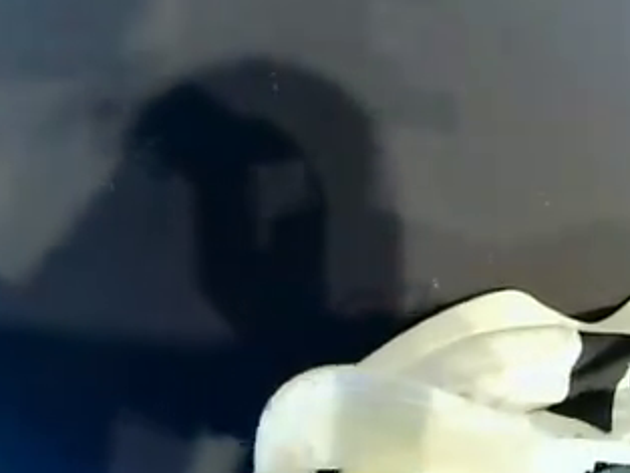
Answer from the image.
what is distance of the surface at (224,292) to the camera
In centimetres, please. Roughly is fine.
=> 15 centimetres
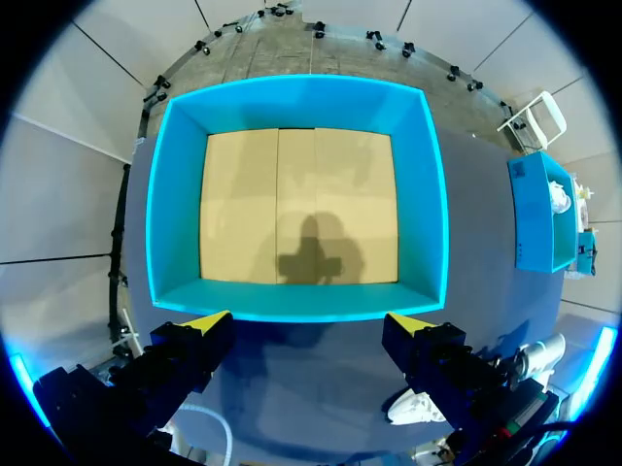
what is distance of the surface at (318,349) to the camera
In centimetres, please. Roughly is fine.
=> 34 centimetres
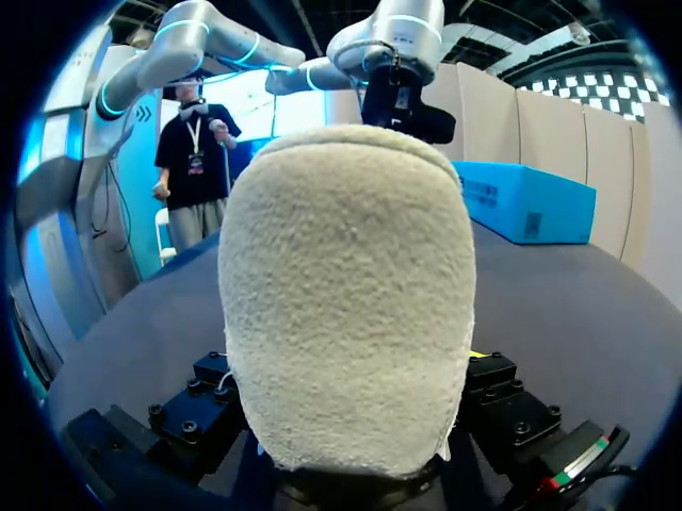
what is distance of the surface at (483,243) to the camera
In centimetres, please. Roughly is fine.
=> 34 centimetres
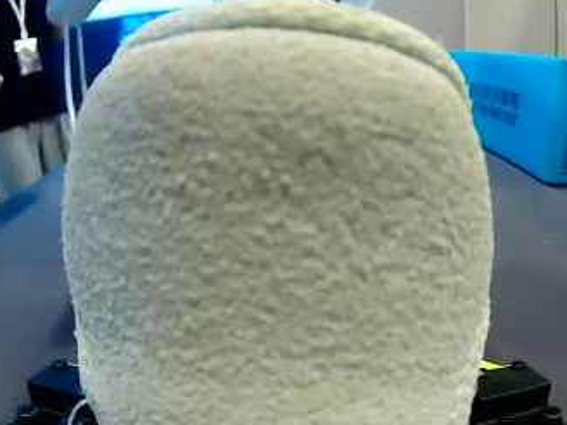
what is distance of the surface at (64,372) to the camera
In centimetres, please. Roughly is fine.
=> 7 centimetres
